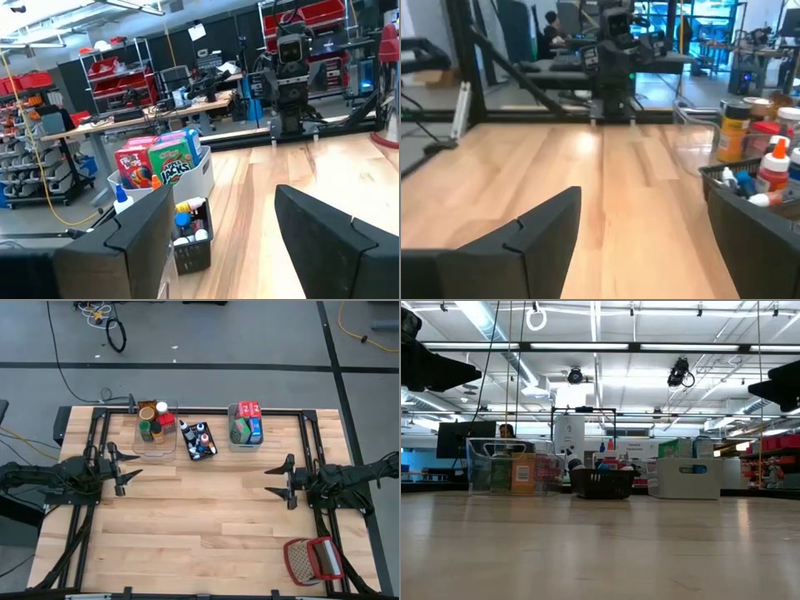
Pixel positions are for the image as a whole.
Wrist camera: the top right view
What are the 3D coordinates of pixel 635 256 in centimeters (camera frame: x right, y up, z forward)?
(4.0, -12.3, 30.8)

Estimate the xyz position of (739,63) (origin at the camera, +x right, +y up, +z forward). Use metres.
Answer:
(2.573, 1.590, 4.750)

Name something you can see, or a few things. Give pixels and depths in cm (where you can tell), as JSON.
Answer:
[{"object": "black bin", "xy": [778, 179], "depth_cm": 31.3}, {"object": "clear bin", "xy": [752, 124]}]

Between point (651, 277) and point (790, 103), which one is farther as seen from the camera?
point (790, 103)

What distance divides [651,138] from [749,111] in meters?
0.232

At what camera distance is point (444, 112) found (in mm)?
789

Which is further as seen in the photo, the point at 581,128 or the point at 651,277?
the point at 581,128

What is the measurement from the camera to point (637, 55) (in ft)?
1.832

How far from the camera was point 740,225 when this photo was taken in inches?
3.07

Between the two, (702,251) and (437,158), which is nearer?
(702,251)

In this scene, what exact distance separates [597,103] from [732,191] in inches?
22.04

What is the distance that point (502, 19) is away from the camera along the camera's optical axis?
14.984 feet

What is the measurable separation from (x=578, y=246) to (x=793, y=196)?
0.288 metres

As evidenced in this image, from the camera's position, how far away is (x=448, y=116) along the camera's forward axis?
76.6cm

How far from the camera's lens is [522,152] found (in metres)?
0.577

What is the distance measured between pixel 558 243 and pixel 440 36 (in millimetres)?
5987

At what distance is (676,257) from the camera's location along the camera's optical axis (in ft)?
0.992

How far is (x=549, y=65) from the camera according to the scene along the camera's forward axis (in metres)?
1.243
